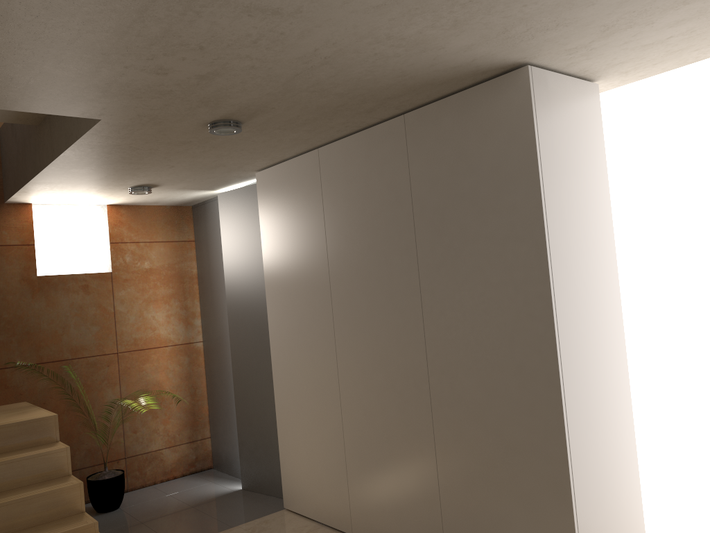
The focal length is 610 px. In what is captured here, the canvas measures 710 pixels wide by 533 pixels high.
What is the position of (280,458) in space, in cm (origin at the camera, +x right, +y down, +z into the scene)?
(-55, 140, 450)

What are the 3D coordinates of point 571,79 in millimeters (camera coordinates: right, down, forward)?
(1041, -898, 2954)

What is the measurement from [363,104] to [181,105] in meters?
0.90

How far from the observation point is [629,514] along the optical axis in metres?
2.95

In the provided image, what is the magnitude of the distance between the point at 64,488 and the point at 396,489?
6.51 ft

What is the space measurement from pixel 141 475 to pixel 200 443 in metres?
0.59

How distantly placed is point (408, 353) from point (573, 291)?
3.27 ft

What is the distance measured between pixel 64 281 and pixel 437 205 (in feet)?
11.5

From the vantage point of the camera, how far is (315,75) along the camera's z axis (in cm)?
267

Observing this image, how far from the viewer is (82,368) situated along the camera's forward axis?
5213mm

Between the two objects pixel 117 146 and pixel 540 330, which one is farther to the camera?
pixel 117 146

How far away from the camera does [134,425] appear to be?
5.44 metres

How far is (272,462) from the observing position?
4892 mm

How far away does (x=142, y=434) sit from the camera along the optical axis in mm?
5479

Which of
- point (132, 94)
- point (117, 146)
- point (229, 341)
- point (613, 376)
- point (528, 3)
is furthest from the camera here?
point (229, 341)

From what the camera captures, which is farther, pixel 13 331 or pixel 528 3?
pixel 13 331

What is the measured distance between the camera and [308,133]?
11.9 ft

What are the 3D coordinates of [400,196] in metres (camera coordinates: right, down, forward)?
(0.25, -0.39, 3.40)

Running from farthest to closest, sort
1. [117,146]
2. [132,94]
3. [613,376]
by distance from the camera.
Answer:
[117,146] → [613,376] → [132,94]

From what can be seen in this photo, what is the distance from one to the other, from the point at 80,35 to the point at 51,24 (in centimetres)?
11

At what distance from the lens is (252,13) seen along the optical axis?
2030 mm

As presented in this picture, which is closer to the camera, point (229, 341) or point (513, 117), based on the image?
point (513, 117)

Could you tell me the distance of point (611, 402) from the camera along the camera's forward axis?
2938mm
